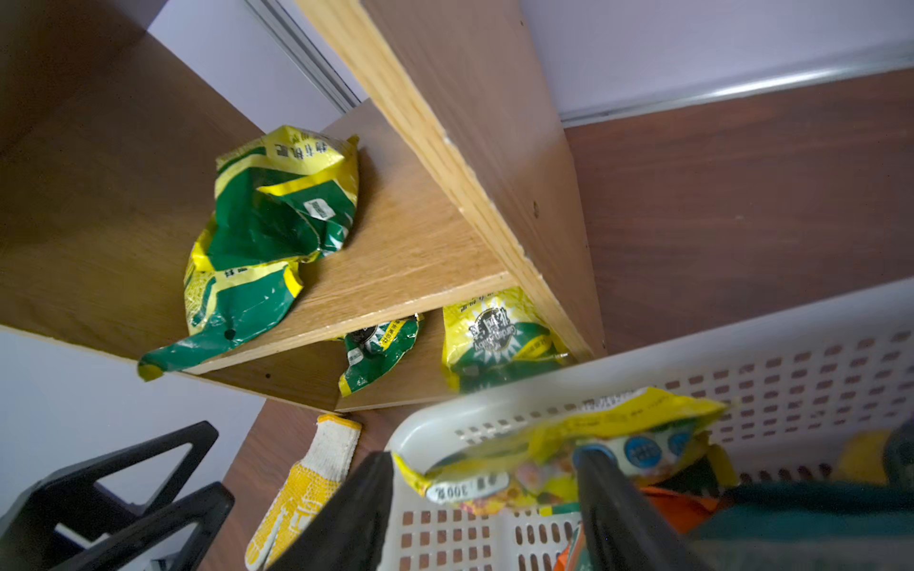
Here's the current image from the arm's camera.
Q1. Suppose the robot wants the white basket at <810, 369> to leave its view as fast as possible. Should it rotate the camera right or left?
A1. left

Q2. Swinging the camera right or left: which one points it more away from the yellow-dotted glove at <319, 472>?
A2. right

